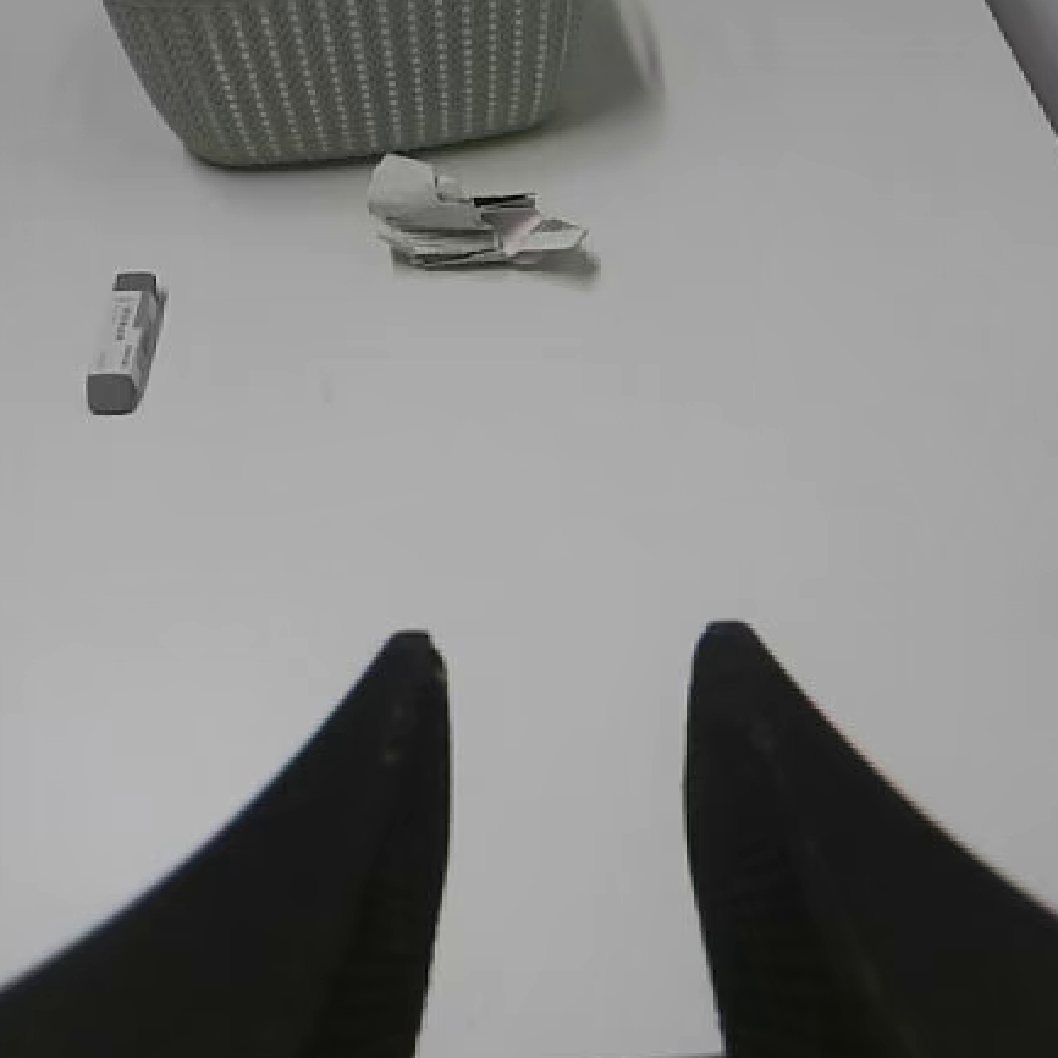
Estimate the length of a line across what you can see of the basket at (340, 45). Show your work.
Real size ≈ 17.9 cm
Opposite edges: (125, 51), (570, 51)
Size in pixels = 570 − 125 = 445 px
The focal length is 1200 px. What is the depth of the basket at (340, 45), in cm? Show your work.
Depth = focal length × real size ÷ size in pixels = 1200 × 17.9 ÷ 445 = 48.3 cm
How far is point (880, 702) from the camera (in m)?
0.377
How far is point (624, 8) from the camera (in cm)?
60.7
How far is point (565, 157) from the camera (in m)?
0.537
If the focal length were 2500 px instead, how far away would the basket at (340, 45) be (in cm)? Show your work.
Depth = focal length × real size ÷ size in pixels = 2500 × 17.9 ÷ 445 = 100.6 cm
